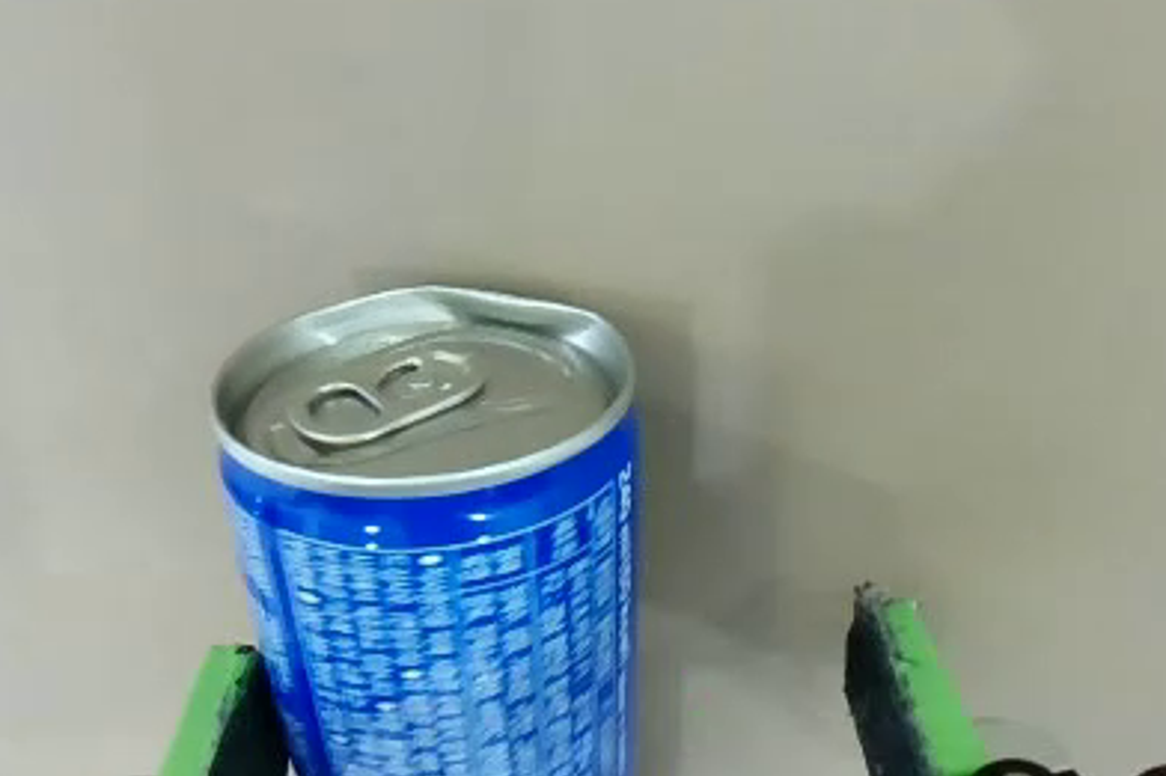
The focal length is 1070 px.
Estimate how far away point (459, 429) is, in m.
0.12
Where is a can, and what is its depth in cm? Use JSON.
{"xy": [432, 441], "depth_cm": 12.1}
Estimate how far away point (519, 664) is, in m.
0.13
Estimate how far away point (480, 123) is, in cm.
14.5
